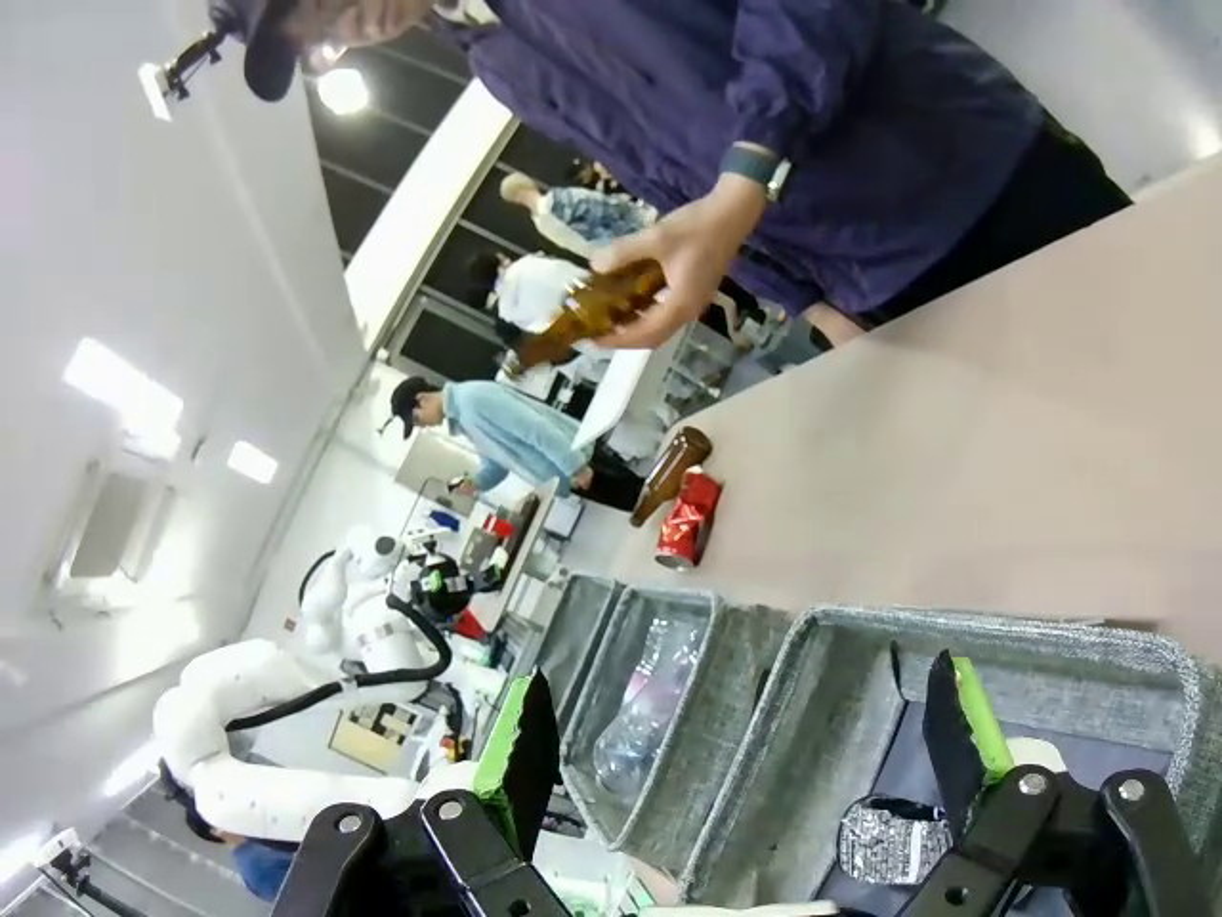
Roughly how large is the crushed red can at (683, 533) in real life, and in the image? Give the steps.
Real span ≈ 12.2 cm
Edge pixels: (672, 568), (703, 474)
Apparent span = √((703 − 672)² + (568 − 474)²) = 99 px
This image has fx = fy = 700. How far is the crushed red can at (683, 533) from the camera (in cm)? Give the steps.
Distance = focal length × real span ÷ apparent span = 700 × 12.2 ÷ 99 = 86.3 cm
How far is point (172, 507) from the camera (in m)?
3.217
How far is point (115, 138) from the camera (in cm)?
160.6
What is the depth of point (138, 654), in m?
3.312
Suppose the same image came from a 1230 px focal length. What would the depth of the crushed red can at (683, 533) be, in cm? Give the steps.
Distance = focal length × real span ÷ apparent span = 1230 × 12.2 ÷ 99 = 151.6 cm
